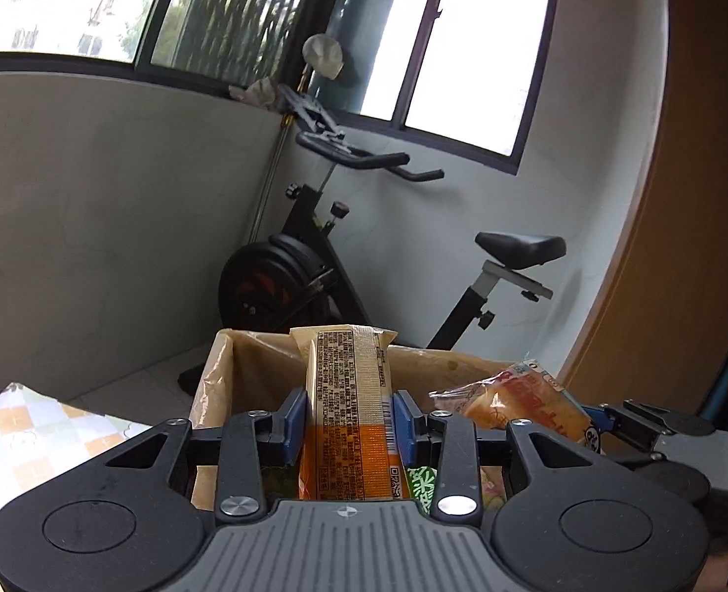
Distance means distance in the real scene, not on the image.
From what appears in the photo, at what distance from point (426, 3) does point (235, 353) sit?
1555mm

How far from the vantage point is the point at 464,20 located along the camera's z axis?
3.644ft

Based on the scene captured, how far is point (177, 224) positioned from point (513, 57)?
1345mm

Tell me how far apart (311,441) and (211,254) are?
4.349 ft

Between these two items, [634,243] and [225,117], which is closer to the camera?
[634,243]

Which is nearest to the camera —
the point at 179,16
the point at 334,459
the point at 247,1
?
the point at 334,459

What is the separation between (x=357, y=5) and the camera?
4.281 ft

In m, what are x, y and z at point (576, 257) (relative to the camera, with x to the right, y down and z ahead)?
(0.636, -0.120, 0.971)

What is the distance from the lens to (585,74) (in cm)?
86.4

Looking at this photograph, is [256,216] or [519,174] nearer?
[519,174]

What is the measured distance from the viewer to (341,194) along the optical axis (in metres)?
1.343

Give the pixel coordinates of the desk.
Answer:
(24,441)

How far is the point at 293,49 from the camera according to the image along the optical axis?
136.4 cm

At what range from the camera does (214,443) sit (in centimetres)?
9.0

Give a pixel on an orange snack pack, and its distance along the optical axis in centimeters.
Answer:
(350, 416), 13.3 centimeters

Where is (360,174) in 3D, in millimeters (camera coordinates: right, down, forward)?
(-10, -441, 1288)

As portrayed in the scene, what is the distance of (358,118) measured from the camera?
53.88 inches

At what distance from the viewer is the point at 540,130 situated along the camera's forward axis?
38.81 inches

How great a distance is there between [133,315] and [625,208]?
4.835ft
